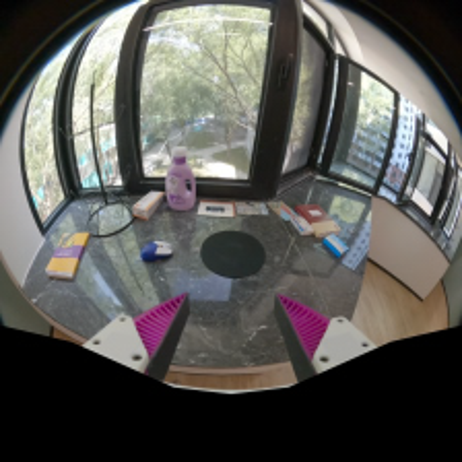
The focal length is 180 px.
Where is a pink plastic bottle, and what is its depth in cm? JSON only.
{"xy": [180, 182], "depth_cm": 68.3}
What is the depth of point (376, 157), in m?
1.053
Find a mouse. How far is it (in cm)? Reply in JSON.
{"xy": [157, 252], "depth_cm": 53.2}
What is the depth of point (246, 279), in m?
0.529
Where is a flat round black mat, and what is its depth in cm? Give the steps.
Position in the image: (234, 252)
Opposite edges: (201, 254), (265, 254)
Span in pixels = 265 - 201 = 64 px
True span ≈ 21.8 cm
Distance = focal length × true span / span in pixels = 180 × 21.8 / 64 = 61.3 cm
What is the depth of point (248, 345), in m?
0.369
